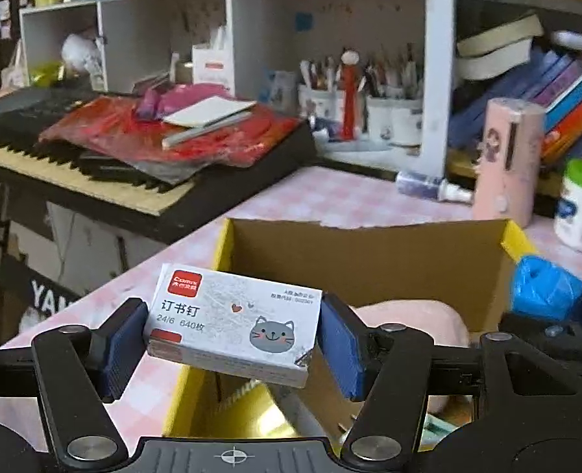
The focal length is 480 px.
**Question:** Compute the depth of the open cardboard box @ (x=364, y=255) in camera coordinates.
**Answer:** ~39.3 cm

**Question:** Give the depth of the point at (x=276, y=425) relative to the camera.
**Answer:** ~24.0 cm

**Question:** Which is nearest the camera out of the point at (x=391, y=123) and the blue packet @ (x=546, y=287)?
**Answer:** the blue packet @ (x=546, y=287)

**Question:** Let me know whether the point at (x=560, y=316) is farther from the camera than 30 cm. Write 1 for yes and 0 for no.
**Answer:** 0

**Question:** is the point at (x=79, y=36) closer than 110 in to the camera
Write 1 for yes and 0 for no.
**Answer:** 1

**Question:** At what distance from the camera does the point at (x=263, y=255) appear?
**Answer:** ~39.2 cm

